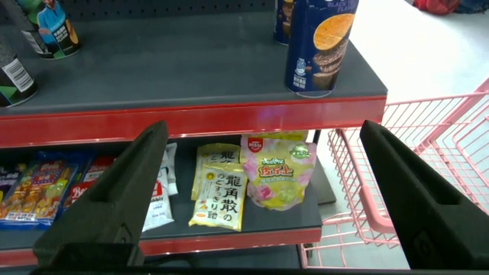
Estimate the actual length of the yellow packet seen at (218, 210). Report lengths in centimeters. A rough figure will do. 18 cm
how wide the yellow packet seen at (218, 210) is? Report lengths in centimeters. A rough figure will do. 12 cm
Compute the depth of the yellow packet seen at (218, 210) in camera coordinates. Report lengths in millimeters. 641 mm
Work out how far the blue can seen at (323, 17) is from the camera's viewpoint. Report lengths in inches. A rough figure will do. 9 in
